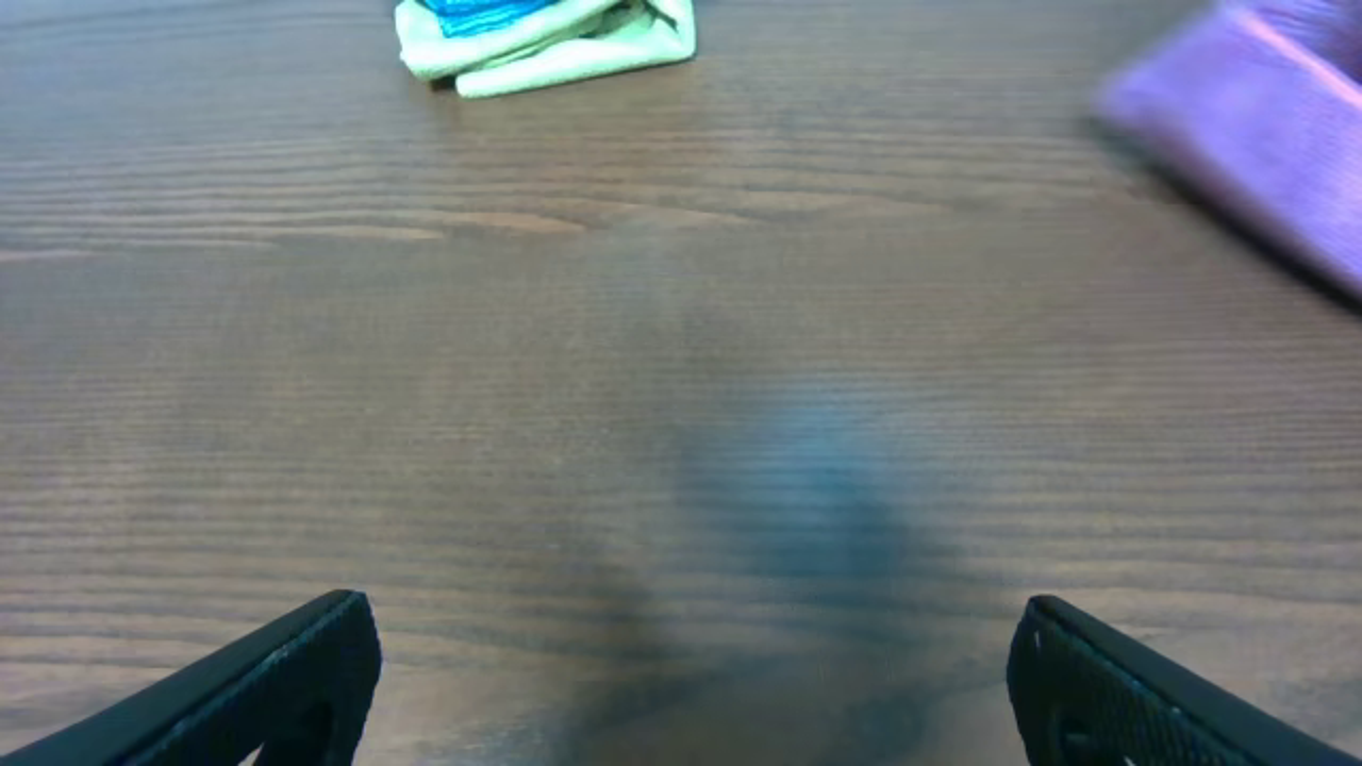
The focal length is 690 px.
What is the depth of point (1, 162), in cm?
34.5
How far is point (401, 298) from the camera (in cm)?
28.3
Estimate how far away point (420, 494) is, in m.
0.231
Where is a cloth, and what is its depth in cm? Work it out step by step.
Location: (584, 39)
Endpoints: (403, 48), (694, 48)
Span in the image = 694 - 403 = 291 px
Actual span ≈ 15.0 cm
Distance from the camera = focal length * actual span / span in the image = 690 * 15.0 / 291 = 35.6 cm
